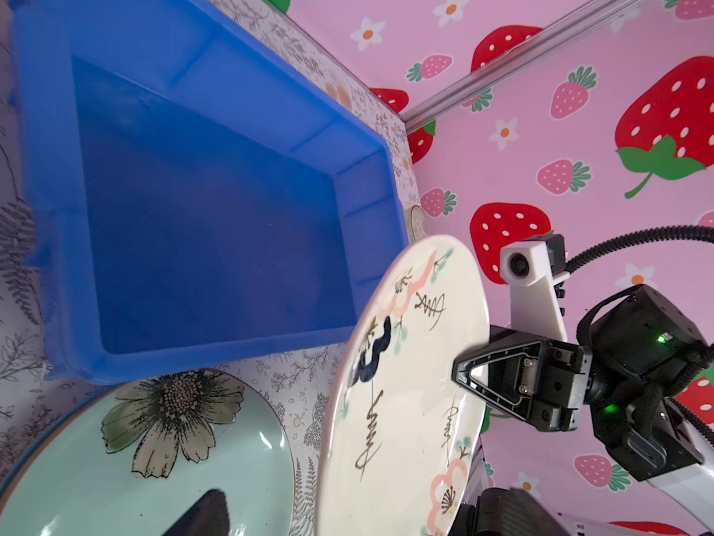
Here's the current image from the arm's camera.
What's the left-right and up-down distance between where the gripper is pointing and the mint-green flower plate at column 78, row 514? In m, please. 0.169m to the left, then 0.101m down
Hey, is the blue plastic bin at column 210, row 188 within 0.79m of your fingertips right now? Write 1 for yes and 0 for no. 1
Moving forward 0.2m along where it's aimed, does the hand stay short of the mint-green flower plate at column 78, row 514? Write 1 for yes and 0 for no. 0
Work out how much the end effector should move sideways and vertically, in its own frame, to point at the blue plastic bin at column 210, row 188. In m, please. 0.148m to the left, then 0.038m up
